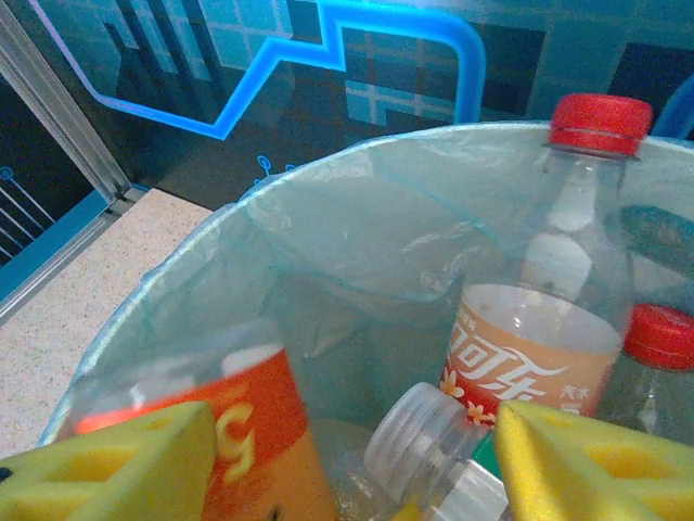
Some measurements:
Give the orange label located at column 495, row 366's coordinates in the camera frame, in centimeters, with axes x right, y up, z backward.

5.2, -3.6, -15.0

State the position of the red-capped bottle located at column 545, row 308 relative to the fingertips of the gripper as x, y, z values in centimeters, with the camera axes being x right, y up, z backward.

7.0, 1.9, -5.9

